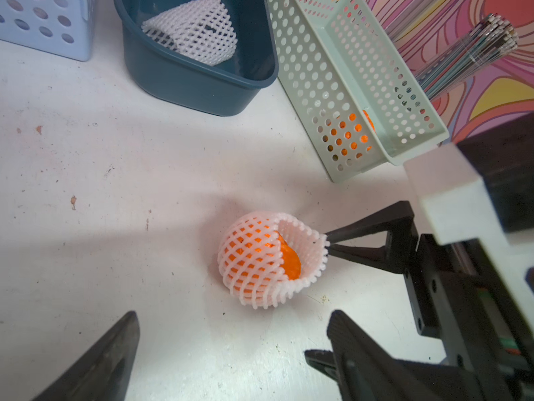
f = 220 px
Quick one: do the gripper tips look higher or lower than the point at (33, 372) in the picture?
higher
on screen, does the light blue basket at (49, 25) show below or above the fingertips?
above
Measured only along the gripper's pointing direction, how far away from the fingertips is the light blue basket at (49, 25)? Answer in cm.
roughly 15.4 cm
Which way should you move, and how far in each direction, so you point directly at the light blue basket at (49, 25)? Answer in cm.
14.7 cm to the left, then 12.1 cm up
